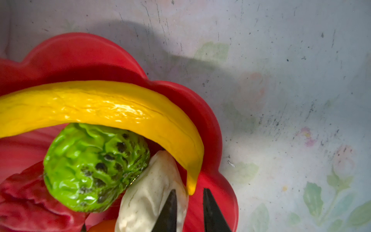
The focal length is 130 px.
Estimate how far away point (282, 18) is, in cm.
15.0
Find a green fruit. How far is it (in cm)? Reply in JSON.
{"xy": [94, 170], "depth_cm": 8.4}
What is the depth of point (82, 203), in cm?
8.3
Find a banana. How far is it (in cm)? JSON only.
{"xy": [101, 106], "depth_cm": 8.0}
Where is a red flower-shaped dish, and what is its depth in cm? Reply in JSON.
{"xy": [80, 52], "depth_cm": 9.4}
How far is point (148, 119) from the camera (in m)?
0.08
